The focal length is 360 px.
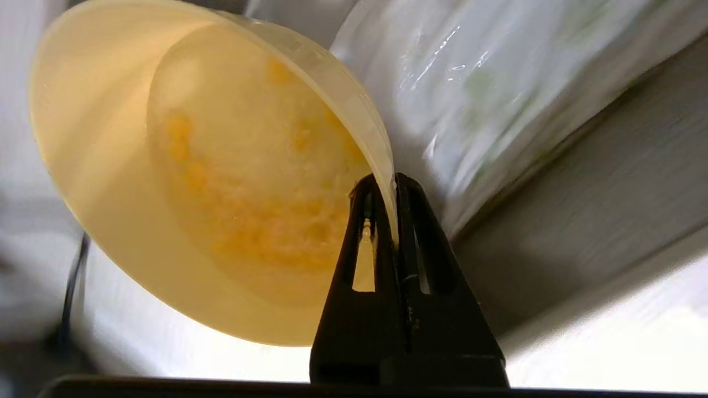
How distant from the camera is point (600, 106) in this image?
0.332 metres

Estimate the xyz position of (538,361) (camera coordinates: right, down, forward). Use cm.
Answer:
(11.4, 10.1, 22.1)

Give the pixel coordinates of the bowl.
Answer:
[111,166]

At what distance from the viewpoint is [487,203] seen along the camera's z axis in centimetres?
40.8

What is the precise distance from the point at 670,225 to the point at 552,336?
0.717ft

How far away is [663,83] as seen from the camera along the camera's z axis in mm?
308

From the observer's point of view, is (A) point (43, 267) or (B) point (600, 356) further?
(A) point (43, 267)

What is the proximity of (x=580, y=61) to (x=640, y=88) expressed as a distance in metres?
0.056

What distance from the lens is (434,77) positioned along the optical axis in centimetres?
35.4

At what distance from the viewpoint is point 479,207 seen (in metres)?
0.410

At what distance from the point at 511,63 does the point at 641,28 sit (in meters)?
0.103

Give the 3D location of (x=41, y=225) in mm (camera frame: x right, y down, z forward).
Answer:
(-312, 25, 349)

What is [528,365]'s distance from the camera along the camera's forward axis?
22.3 centimetres

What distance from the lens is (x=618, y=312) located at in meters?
0.196

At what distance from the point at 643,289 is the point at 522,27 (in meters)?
0.247

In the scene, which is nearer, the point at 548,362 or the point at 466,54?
the point at 548,362

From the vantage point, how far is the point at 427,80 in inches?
14.01
